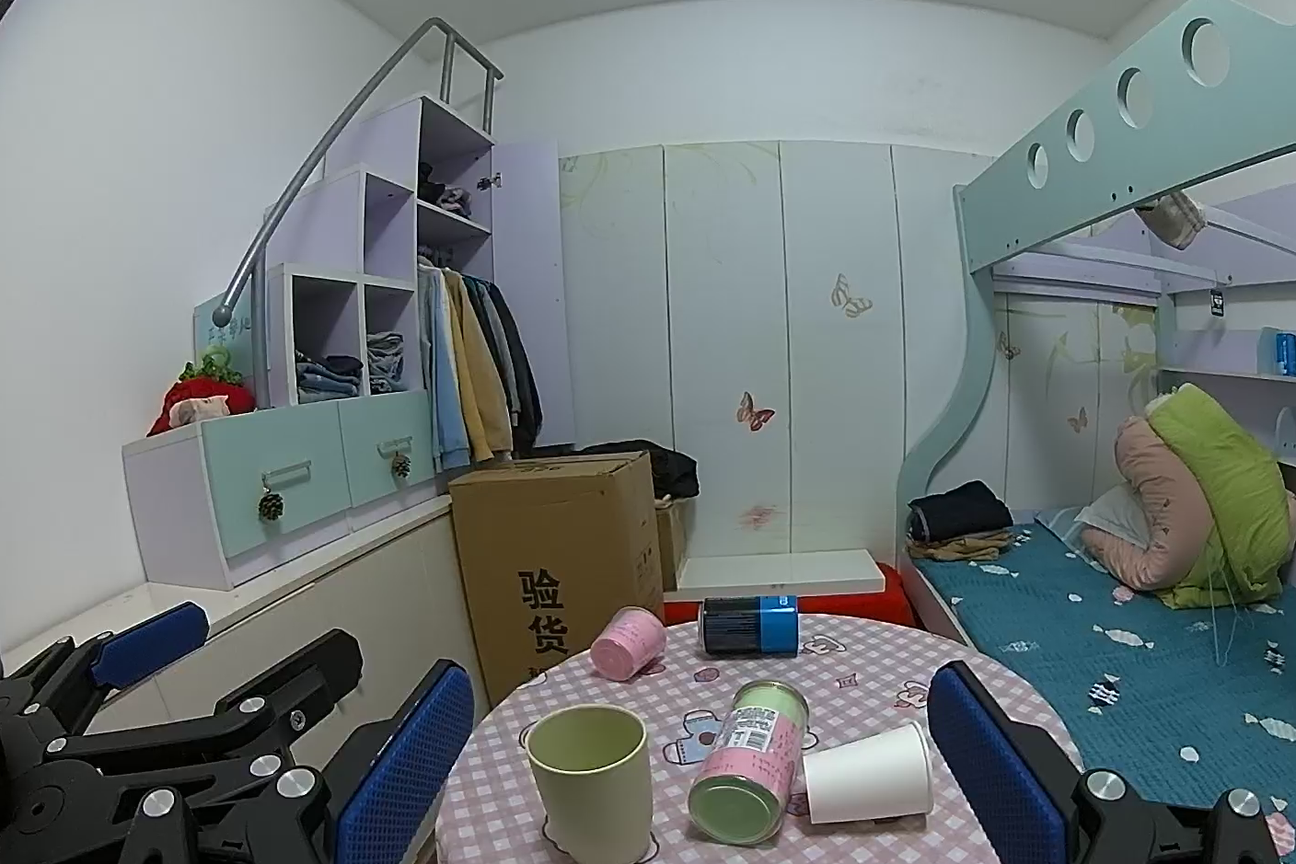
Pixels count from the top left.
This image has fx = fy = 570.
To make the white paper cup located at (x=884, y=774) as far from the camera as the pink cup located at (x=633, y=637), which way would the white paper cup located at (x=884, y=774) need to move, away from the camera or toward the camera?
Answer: Away from the camera.
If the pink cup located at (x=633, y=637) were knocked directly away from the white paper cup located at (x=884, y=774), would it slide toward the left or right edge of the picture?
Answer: Left.
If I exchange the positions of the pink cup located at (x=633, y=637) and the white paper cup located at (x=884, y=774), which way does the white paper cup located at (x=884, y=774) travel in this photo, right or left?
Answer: Left.
